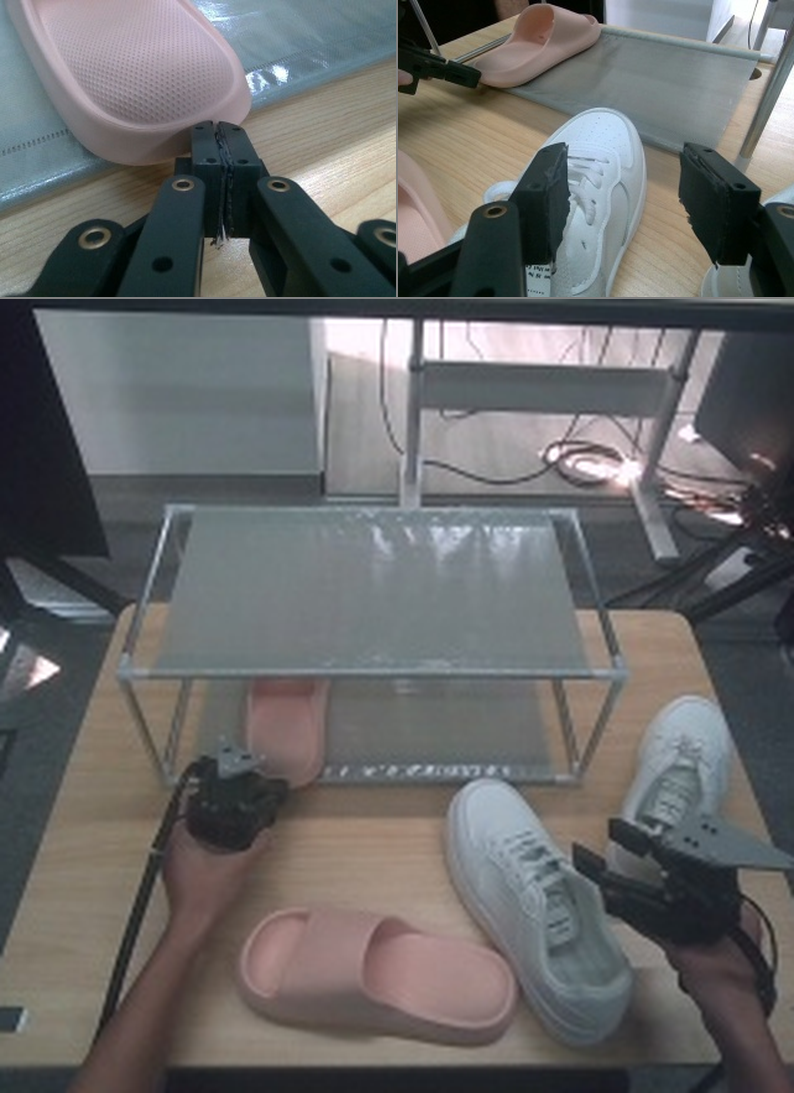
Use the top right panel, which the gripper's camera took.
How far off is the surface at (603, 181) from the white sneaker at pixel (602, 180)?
1 millimetre
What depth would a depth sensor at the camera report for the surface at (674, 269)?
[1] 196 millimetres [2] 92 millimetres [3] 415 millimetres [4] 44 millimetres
[1]
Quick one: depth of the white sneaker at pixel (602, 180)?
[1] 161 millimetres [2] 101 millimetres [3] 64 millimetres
[1]
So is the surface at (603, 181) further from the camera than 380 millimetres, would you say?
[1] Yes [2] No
[2]
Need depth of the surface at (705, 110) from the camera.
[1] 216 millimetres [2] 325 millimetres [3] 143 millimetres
[2]
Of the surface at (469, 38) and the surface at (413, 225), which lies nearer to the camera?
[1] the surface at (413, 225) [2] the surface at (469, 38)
[1]
